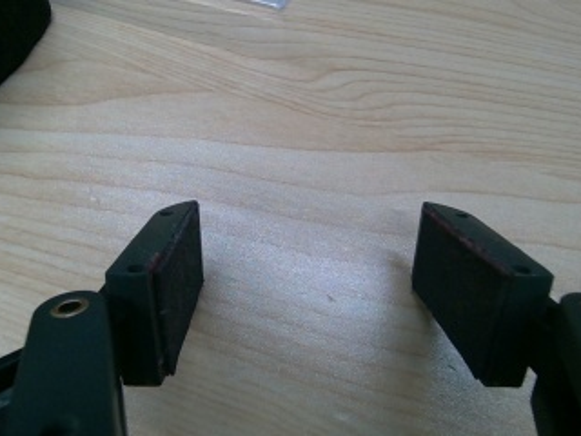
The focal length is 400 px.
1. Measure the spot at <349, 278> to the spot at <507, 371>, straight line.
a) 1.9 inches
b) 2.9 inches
a
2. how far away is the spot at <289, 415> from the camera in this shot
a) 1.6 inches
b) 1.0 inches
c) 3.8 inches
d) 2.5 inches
c
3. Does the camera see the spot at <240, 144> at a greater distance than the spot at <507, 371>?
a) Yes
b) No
a
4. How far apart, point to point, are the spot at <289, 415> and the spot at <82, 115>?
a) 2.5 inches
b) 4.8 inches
b
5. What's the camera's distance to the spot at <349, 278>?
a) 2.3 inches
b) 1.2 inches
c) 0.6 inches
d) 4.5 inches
d
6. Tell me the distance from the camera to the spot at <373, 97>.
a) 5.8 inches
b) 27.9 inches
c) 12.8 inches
a
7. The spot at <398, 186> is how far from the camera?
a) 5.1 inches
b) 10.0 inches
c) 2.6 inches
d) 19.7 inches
a
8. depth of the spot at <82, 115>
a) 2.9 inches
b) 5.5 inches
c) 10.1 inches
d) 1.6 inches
b
